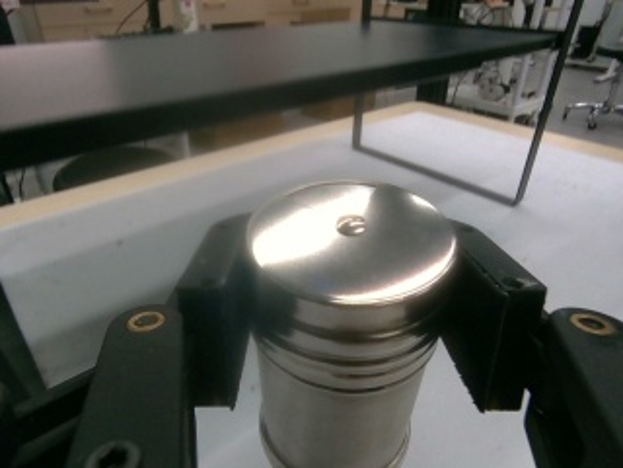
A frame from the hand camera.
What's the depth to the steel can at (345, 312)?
61mm
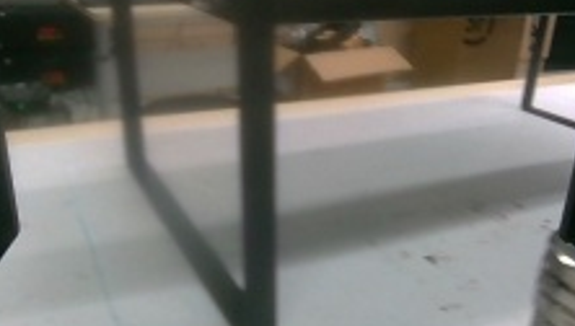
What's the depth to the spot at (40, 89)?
1582mm
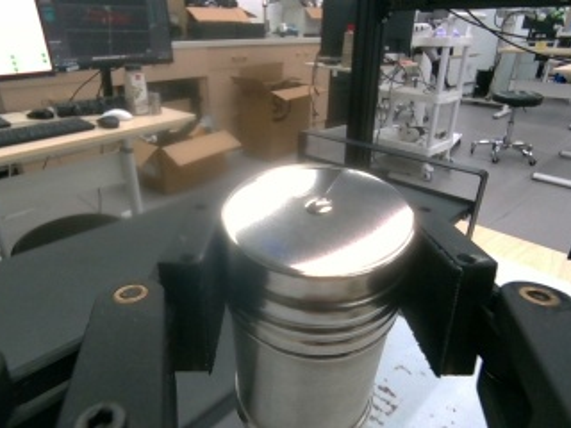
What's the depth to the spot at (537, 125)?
3945mm
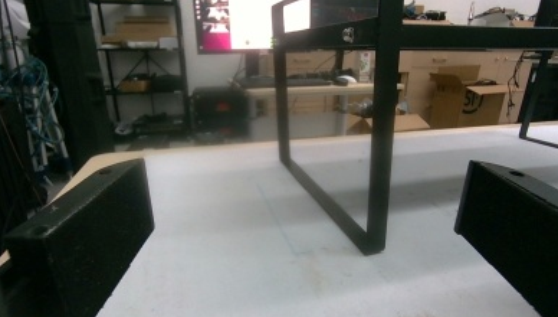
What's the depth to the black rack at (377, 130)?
187mm
